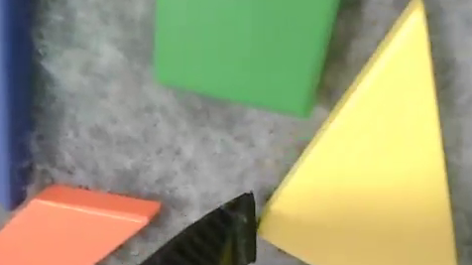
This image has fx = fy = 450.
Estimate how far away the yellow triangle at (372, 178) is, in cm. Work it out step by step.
True size ≈ 4.1 cm
Opposite edges: (274, 191), (446, 169)
Apparent size = √((446 - 274)² + (191 - 169)²) = 173 px
Depth = focal length × true size / apparent size = 450 × 4.1 / 173 = 10.7 cm
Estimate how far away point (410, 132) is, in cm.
9.7
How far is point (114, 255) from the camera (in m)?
0.137
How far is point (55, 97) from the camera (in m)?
0.112
